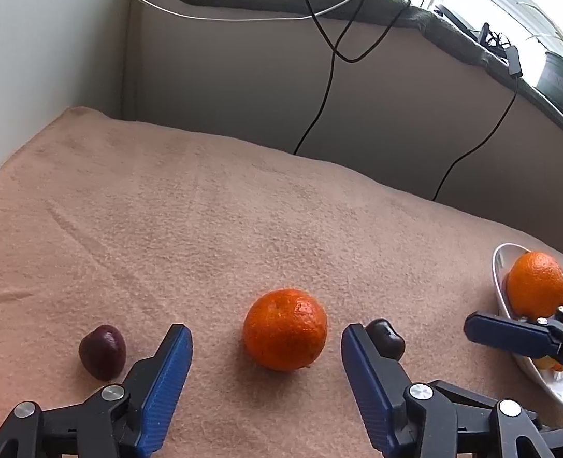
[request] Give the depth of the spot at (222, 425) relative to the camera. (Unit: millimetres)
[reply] 118 mm
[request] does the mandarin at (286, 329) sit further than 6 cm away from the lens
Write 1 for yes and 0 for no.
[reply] 1
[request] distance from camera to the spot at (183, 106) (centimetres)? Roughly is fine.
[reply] 39 cm
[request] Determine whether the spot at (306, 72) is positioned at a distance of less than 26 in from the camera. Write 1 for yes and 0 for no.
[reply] 1
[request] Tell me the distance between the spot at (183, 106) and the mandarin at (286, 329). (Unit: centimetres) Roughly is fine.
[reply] 36 cm
